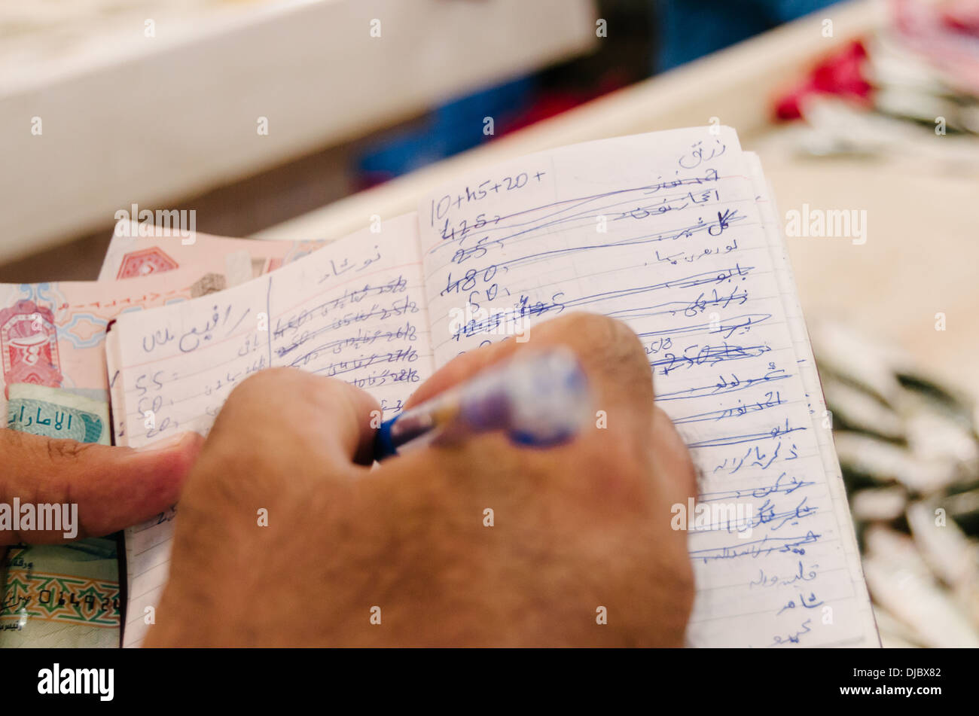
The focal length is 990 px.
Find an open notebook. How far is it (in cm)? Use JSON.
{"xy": [541, 268], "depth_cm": 27.9}
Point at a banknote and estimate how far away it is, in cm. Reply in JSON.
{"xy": [195, 254], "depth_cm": 31.1}
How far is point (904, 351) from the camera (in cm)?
39.1
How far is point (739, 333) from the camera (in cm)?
26.6
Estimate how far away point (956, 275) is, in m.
0.419
